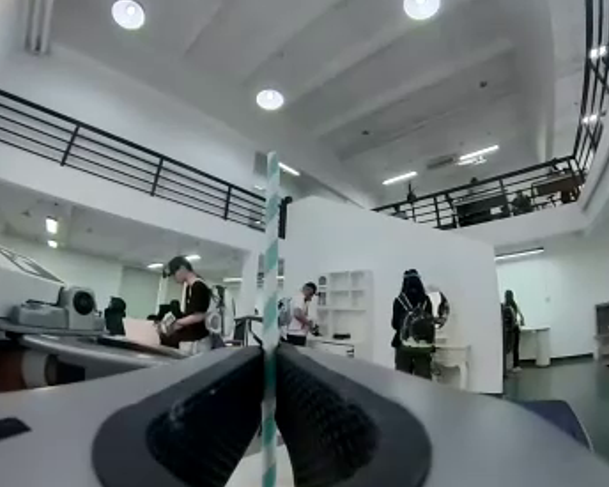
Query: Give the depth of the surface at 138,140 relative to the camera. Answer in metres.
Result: about 3.77 metres
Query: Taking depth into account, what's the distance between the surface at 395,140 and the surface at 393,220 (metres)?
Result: about 3.33 metres
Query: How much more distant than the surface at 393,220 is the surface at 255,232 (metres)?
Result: about 0.99 metres
